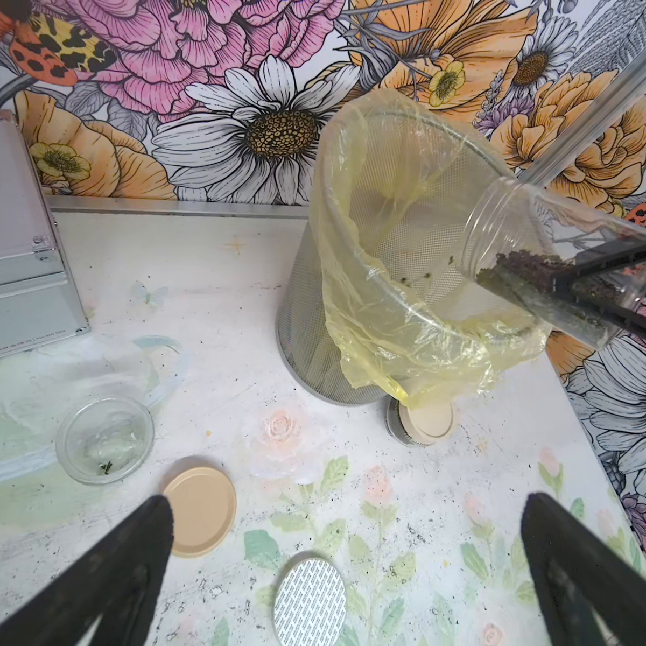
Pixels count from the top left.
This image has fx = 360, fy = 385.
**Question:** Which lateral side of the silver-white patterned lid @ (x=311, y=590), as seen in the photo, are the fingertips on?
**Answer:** right

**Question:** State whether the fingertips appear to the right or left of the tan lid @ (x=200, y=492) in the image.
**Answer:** right

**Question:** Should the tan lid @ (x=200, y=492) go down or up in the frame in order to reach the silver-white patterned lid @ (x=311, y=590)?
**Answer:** down

